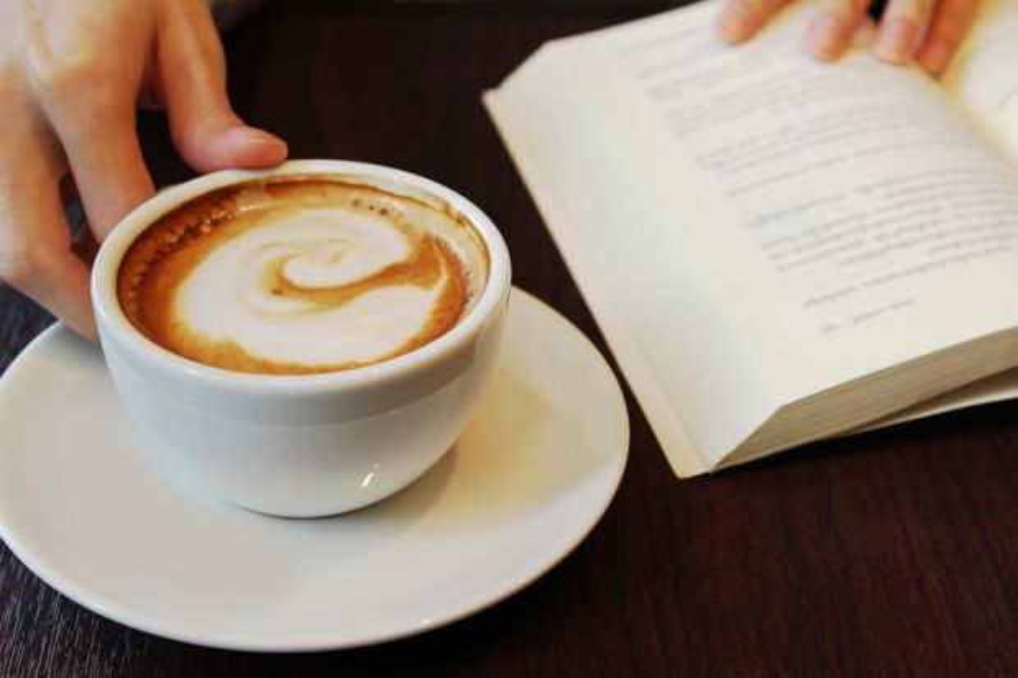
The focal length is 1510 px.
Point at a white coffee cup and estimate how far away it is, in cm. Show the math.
Pixel: (302, 411)
Edge pixels: (115, 384), (486, 378)
Span in pixels = √((486 − 115)² + (384 − 378)²) = 371 px
True span ≈ 8.8 cm
Depth = focal length × true span ÷ span in pixels = 1510 × 8.8 ÷ 371 = 35.8 cm
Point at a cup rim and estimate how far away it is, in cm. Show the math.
Pixel: (312, 380)
Edge pixels: (92, 291), (509, 278)
Span in pixels = √((509 − 92)² + (291 − 278)²) = 417 px
True span ≈ 10.0 cm
Depth = focal length × true span ÷ span in pixels = 1510 × 10.0 ÷ 417 = 36.2 cm
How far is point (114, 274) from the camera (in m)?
0.376
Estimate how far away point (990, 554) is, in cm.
40.4
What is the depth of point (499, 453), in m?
0.407
